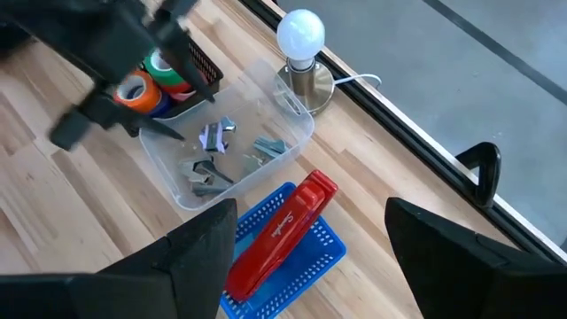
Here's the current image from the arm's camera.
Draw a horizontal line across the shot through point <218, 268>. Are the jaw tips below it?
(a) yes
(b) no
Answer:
b
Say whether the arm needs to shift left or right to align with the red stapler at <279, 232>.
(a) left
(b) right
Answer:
a
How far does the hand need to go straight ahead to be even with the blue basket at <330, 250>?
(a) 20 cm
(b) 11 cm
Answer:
a
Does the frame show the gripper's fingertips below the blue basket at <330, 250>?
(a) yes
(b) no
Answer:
b
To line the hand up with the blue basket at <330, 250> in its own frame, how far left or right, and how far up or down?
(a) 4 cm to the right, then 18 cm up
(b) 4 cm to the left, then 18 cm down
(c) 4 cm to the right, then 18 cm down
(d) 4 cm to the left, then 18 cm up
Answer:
c
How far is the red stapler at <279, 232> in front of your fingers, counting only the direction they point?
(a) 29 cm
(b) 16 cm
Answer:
b
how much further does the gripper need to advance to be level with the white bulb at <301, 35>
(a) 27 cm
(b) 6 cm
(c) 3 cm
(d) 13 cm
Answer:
a
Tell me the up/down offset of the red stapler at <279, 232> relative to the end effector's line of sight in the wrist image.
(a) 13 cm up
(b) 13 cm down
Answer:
b
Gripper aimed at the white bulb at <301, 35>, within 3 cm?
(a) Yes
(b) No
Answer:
b
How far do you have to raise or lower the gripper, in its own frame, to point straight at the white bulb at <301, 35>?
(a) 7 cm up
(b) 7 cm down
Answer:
a
